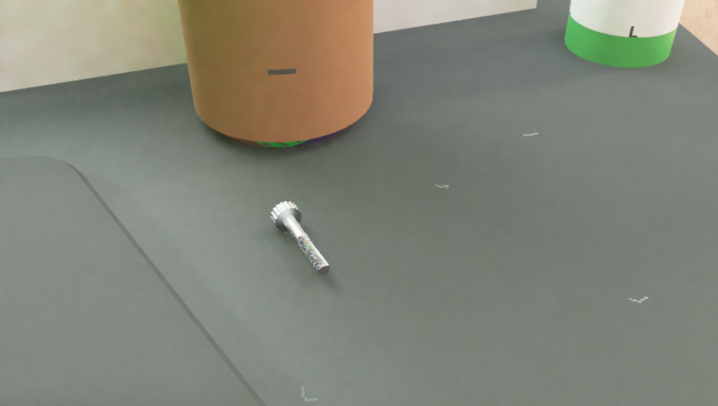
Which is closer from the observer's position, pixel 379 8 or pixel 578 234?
pixel 578 234

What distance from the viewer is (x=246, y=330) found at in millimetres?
203

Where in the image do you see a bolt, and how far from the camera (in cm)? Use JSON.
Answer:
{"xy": [289, 222], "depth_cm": 23.1}

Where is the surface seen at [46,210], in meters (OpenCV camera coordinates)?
(-0.100, 0.002, 0.231)

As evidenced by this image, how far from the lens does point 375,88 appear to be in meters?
0.317

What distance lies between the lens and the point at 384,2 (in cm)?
35.6

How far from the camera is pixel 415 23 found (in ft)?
1.209

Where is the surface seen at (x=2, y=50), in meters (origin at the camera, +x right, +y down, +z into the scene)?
(-0.152, -0.065, 0.306)

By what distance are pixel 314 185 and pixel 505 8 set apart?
184mm

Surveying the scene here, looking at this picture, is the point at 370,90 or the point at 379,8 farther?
the point at 379,8

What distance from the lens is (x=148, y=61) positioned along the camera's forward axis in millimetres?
331

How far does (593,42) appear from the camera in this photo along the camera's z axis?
33.2 cm

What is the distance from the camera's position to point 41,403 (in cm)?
17.1

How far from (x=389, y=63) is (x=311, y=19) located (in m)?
0.096

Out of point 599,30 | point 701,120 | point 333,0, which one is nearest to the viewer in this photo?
point 333,0

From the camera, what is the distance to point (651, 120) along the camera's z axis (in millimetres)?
294

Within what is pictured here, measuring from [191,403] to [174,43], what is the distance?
20.5 centimetres

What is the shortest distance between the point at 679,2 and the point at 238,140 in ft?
0.671
